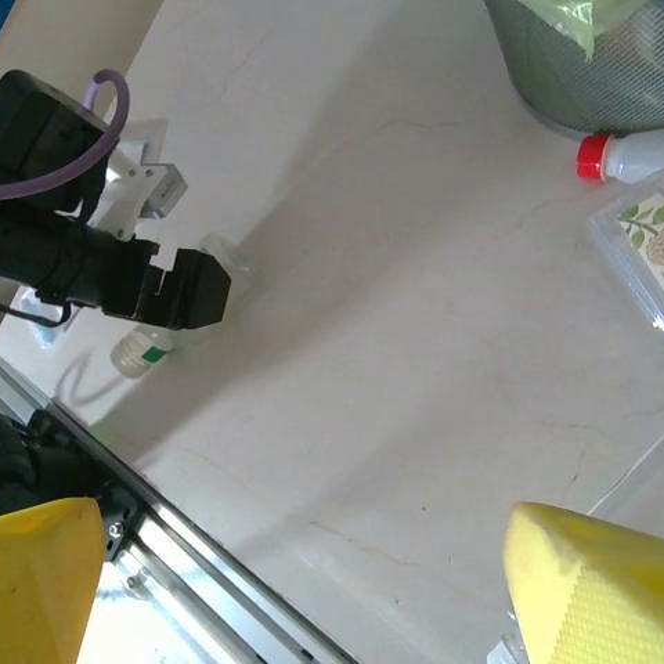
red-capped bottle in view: Y.
